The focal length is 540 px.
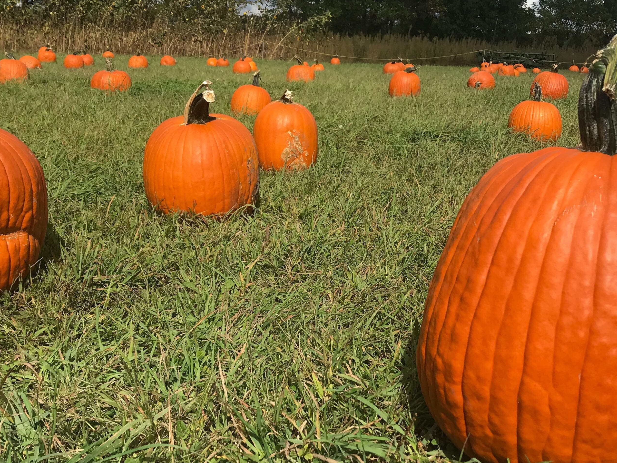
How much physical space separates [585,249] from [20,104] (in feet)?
23.1

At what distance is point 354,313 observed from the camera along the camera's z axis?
2439 millimetres

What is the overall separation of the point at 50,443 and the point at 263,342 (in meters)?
0.82

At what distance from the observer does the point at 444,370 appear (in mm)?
1610

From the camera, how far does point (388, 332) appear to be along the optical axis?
2314 millimetres

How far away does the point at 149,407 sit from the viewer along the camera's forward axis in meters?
1.81

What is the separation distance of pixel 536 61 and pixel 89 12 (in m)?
17.5

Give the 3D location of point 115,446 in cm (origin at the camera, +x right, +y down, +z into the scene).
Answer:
(-59, 65, 167)

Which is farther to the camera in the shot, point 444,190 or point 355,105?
point 355,105

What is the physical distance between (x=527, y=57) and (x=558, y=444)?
25.0 metres

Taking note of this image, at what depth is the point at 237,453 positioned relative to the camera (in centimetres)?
168

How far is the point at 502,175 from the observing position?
5.51ft

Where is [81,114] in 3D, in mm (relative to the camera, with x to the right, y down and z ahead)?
(-2631, -1364, 6295)

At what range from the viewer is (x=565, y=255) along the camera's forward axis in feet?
4.70

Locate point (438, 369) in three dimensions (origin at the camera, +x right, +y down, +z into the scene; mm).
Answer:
(395, 419, 1631)

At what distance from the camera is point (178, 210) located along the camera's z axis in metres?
3.49

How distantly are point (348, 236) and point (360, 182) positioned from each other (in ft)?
3.14

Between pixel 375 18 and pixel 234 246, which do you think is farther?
pixel 375 18

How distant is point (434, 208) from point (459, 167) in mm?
1100

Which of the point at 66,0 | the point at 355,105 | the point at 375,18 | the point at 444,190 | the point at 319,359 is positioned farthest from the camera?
the point at 375,18

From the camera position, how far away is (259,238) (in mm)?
3205

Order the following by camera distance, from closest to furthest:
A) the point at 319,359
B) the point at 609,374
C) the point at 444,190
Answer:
1. the point at 609,374
2. the point at 319,359
3. the point at 444,190

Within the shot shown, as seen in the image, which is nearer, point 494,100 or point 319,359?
point 319,359
